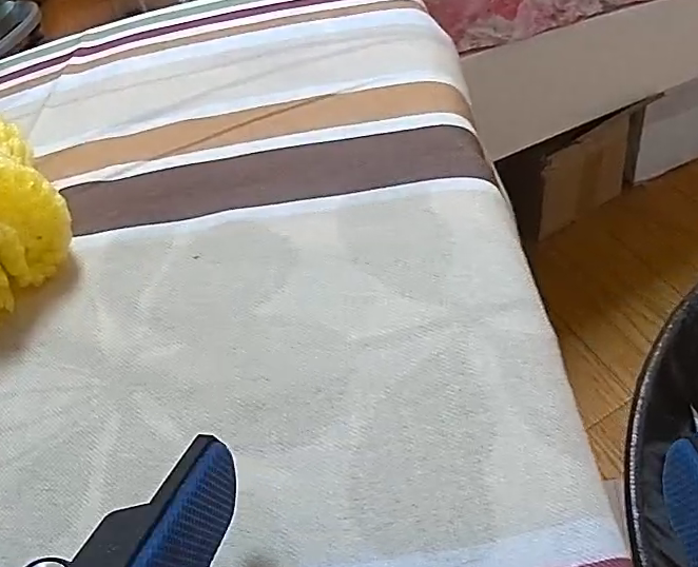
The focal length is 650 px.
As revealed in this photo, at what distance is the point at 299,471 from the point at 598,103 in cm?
83.5

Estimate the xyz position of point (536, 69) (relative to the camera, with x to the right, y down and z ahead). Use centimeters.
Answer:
(22.3, -26.3, 74.0)

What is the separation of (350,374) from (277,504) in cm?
3.7

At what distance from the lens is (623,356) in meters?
0.86

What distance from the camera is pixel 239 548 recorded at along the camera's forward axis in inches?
5.08

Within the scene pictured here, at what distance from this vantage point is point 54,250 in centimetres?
18.7

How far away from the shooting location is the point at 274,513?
5.26 inches

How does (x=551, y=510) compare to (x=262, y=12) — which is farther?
(x=262, y=12)

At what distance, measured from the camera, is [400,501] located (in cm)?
13.2

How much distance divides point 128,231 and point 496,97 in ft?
2.06

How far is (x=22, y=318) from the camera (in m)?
0.18

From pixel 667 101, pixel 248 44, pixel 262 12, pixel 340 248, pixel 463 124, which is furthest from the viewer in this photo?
pixel 667 101

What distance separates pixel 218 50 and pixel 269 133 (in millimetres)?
86

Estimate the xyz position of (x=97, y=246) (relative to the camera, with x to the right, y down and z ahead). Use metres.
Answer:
(-0.082, -0.012, 0.201)

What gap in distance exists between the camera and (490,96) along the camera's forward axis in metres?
0.74

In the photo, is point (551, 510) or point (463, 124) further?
point (463, 124)

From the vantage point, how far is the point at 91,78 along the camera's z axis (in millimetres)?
291

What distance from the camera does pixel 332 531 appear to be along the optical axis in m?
0.13

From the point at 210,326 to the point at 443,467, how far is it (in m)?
0.07

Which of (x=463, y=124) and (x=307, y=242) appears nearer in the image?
(x=307, y=242)

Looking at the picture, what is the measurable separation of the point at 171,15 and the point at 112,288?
0.686 feet

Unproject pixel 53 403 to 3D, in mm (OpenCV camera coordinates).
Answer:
(-81, 32, 161)

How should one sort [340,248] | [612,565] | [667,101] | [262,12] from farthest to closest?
[667,101]
[262,12]
[340,248]
[612,565]
